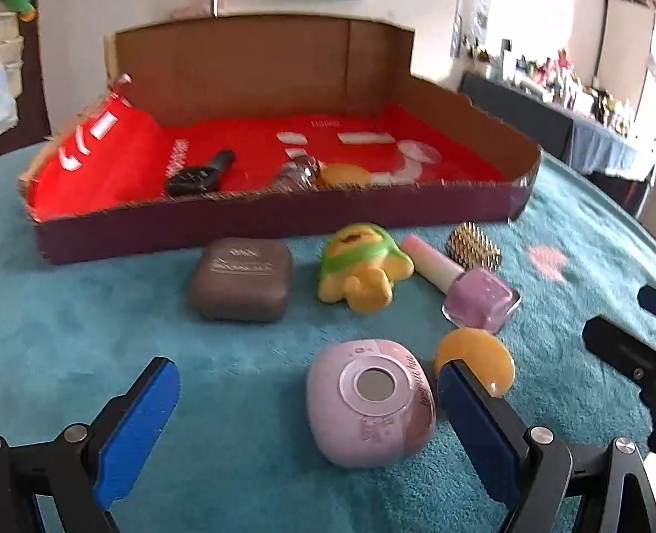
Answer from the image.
the spot at (484, 100) depth value - 49 inches
the spot at (348, 140) depth - 14 inches
the spot at (75, 60) or the spot at (215, 72) in front - The spot at (215, 72)
